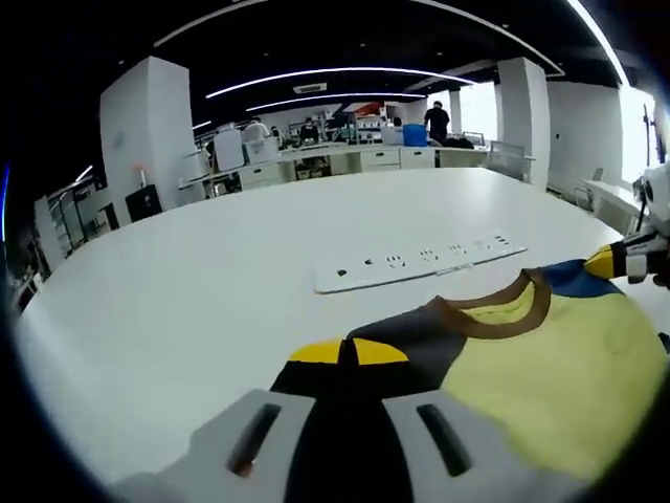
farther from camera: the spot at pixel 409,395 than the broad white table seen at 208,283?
no

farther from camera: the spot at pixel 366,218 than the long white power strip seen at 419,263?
yes

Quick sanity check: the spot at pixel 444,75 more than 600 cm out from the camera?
no

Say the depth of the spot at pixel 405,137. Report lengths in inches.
82.7 in

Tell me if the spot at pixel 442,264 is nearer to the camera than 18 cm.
no

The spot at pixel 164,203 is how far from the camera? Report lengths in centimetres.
170.8 cm

